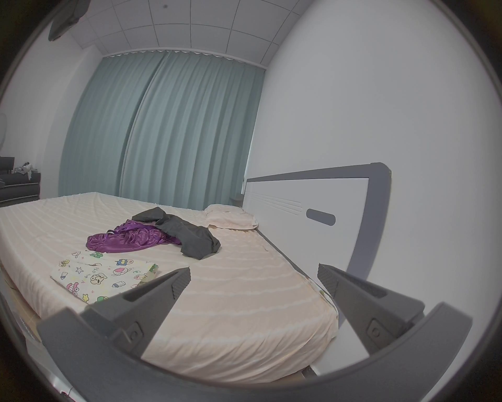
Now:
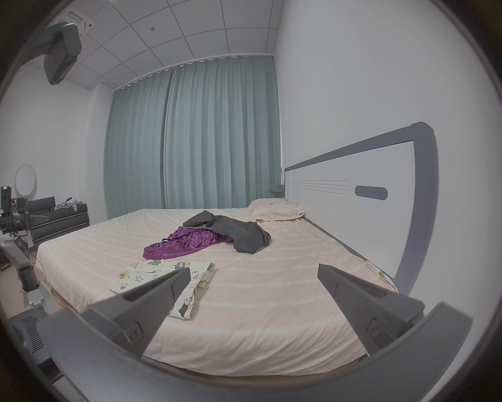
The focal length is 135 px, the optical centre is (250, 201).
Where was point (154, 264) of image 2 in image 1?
[95, 256]
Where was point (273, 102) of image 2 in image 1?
[252, 114]
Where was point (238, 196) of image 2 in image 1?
[196, 197]
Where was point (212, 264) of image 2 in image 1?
[156, 266]
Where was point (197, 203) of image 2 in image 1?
[152, 196]
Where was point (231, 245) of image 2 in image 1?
[179, 248]
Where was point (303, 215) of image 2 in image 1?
[256, 227]
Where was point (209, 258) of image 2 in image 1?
[152, 259]
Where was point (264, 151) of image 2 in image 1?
[231, 158]
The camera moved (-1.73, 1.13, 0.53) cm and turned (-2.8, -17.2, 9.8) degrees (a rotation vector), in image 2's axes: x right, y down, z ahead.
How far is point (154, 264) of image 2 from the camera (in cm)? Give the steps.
In image 1: (95, 256)
Lens distortion: too large to triangulate
Estimated depth ≈ 41.2 cm
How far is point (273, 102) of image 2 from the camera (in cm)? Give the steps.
In image 1: (252, 114)
Lens distortion: too large to triangulate
Estimated depth ≈ 173.4 cm
